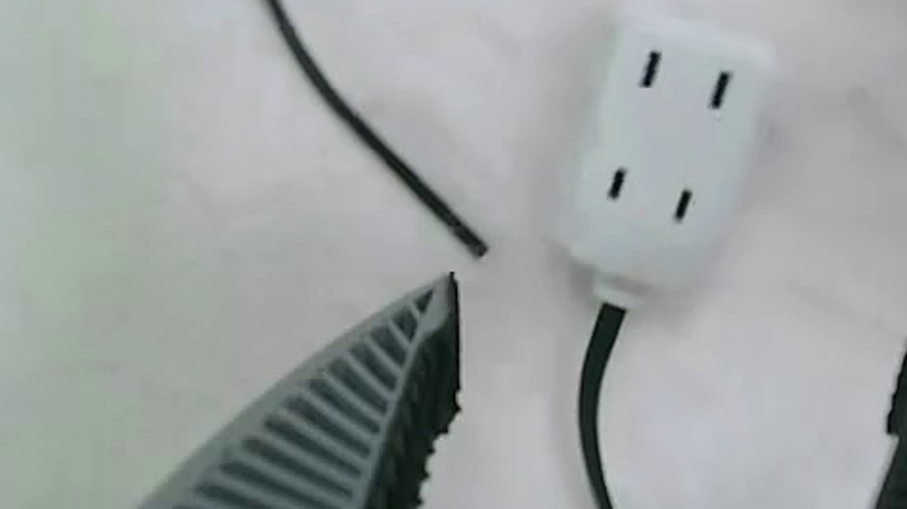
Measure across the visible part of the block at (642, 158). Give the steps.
Real size ≈ 3.1 cm
Endpoints: (584, 138), (739, 192)
Size in pixels = √((739 - 584)² + (192 - 138)²) = 164 px
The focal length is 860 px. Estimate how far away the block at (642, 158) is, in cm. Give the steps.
Distance = focal length × real size / size in pixels = 860 × 3.1 / 164 = 16.3 cm
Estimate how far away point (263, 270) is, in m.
0.192
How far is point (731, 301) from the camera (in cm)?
17.1
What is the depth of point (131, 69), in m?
0.188
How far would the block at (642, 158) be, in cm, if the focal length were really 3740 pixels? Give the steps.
Distance = focal length × real size / size in pixels = 3740 × 3.1 / 164 = 70.7 cm
